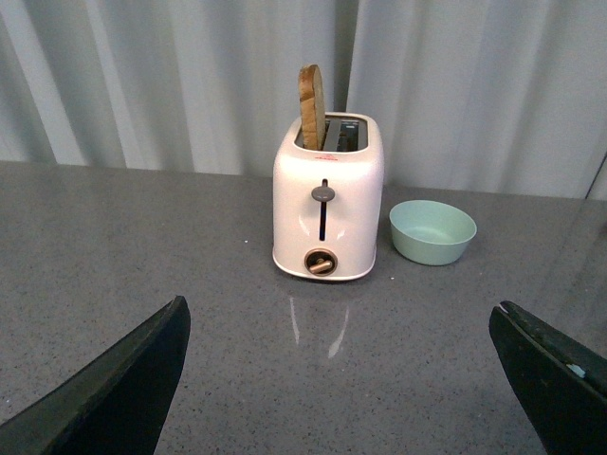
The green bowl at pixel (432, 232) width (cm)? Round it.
11

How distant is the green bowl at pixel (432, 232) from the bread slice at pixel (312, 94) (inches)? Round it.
11

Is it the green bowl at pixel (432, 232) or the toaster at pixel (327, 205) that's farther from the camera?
green bowl

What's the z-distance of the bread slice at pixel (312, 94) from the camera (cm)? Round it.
43

